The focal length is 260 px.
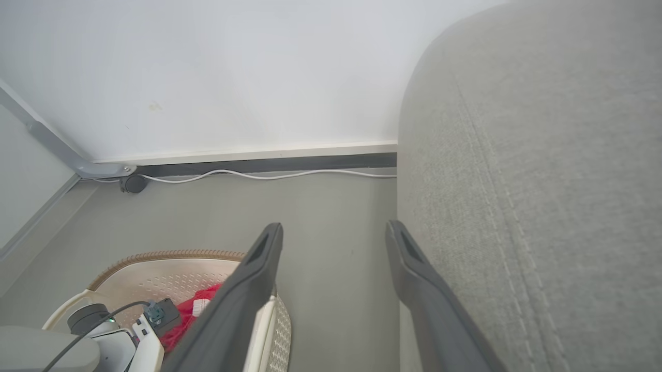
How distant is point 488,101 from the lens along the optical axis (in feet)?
0.50

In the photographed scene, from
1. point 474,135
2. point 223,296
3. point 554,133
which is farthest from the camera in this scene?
point 474,135

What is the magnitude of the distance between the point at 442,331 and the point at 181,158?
2.668 ft

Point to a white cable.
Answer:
(271, 177)

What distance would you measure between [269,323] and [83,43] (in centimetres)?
68.2

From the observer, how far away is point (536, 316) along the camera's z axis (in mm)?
81

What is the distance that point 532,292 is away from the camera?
85 millimetres

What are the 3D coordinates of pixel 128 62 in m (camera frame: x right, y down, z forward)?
(-0.426, -0.300, 0.522)

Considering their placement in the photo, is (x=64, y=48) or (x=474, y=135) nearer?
(x=474, y=135)

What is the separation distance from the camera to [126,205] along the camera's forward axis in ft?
2.39

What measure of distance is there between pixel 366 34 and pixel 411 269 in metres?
0.46

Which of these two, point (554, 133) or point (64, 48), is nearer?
point (554, 133)

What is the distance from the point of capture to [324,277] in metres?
0.47

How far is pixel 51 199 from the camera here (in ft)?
2.30

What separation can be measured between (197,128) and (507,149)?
2.253ft

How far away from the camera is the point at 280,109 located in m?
0.56

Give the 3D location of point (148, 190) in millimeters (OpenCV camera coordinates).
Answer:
(-545, -37, 758)

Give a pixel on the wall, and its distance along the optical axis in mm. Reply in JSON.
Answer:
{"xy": [207, 78], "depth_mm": 529}

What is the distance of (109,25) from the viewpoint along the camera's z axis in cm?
46.5
